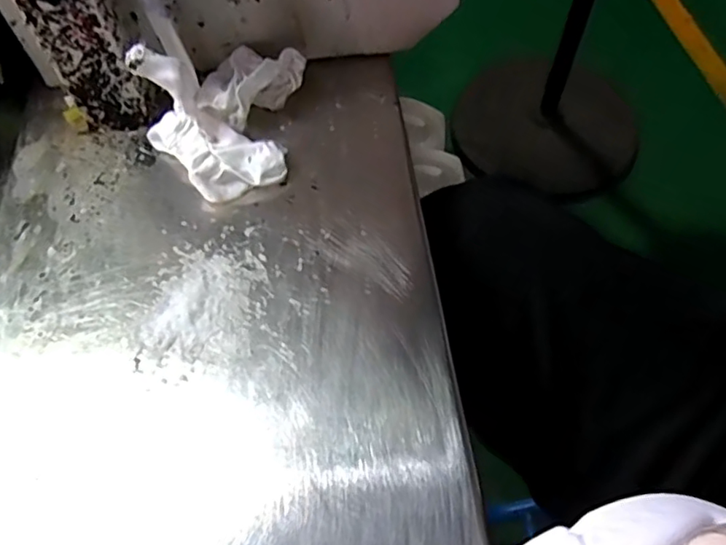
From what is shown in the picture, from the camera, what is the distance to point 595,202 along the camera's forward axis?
1.231 metres

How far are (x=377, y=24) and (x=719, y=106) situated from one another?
133.0 centimetres

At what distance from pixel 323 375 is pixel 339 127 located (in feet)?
0.525

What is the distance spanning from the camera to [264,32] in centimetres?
35.8

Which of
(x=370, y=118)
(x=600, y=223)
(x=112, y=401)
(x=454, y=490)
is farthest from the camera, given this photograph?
(x=600, y=223)

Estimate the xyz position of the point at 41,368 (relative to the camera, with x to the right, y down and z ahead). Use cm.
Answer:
(-15.4, 4.6, 27.5)

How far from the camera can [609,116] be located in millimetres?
1291

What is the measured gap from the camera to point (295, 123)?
1.165 feet

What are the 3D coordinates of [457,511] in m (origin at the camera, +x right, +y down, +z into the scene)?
(0.039, 0.099, 0.236)

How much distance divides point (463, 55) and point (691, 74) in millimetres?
636

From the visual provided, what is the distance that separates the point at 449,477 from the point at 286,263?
13.3 centimetres

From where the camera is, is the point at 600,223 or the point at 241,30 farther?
the point at 600,223

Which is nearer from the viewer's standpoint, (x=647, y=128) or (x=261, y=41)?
(x=261, y=41)

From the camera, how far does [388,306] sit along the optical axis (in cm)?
28.7

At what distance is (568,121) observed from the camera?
125.7 centimetres

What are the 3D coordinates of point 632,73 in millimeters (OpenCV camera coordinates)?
(637, -472, 1357)

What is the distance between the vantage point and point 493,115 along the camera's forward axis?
122.2 cm

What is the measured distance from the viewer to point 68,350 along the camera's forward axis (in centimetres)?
27.9

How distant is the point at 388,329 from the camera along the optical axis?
0.281m

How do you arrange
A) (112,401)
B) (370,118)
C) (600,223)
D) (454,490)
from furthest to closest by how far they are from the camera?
(600,223)
(370,118)
(112,401)
(454,490)

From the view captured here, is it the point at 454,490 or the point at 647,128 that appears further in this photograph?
the point at 647,128

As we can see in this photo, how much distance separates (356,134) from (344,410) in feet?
0.559
